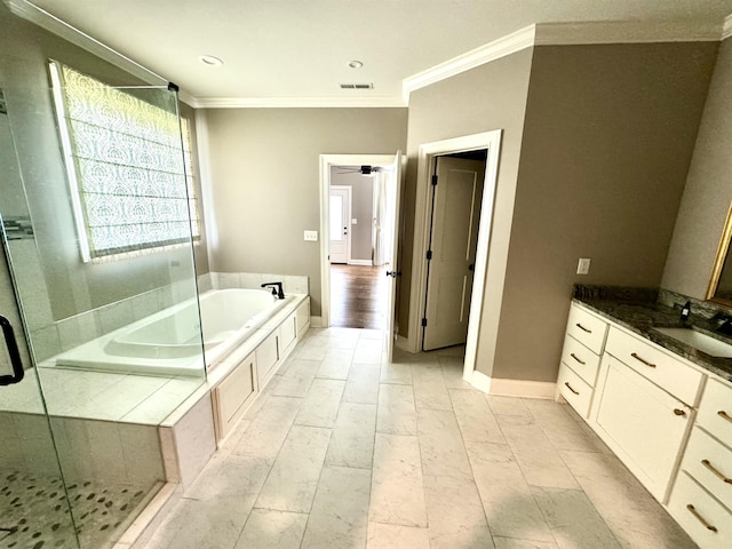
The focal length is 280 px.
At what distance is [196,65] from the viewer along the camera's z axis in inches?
92.7

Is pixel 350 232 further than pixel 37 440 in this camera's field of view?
Yes

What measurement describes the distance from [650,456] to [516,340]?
36.1 inches

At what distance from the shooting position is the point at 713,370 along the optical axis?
3.88 feet

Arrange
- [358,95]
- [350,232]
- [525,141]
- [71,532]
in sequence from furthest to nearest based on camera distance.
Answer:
[350,232]
[358,95]
[525,141]
[71,532]

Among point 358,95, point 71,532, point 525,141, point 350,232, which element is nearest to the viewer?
point 71,532

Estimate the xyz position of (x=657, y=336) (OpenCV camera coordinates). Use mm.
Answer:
(1474, 316, 1439)

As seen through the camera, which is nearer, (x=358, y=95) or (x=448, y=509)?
(x=448, y=509)

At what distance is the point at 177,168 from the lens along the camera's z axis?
2486 mm

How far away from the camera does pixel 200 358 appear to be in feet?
6.01

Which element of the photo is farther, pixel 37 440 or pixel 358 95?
pixel 358 95

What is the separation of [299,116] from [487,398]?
331 centimetres

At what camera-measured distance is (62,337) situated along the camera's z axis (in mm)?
1709

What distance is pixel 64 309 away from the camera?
1.75 m

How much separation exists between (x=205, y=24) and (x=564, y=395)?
3544 mm

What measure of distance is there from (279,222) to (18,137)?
2.03 m

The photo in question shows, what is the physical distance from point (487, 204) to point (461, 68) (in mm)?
1065

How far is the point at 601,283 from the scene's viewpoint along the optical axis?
2055 millimetres

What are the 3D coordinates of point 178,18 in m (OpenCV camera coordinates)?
(-1.15, -1.57, 1.75)

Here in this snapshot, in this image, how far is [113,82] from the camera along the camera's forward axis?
7.00 ft

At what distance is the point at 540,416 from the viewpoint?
2084mm

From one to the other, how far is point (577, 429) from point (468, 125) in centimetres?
235

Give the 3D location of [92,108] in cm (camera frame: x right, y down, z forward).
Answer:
(-182, -110, 189)
